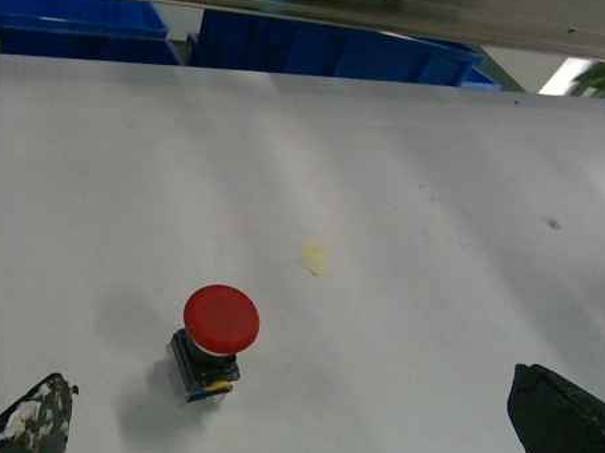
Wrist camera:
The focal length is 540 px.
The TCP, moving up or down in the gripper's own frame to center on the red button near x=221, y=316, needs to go 8.4 centimetres down.
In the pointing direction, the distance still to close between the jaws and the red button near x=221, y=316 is 14.0 centimetres.
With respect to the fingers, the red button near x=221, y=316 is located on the left.
